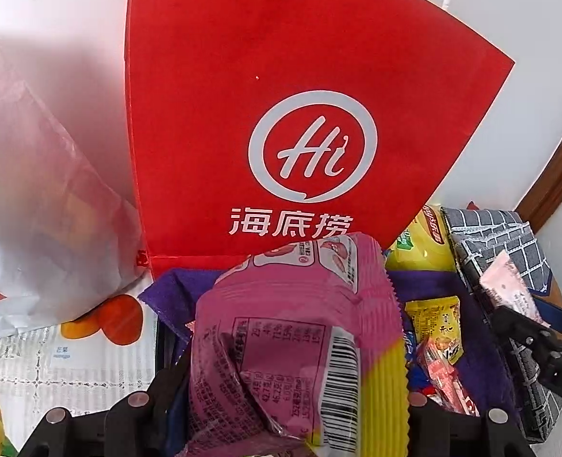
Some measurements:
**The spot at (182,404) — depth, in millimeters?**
71 millimeters

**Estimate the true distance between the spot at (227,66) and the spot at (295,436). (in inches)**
6.0 inches

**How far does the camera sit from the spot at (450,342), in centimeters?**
23.4 centimeters

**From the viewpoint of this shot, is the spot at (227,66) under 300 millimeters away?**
yes

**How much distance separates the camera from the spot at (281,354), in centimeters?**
7.0 centimeters

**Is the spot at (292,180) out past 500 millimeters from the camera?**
no

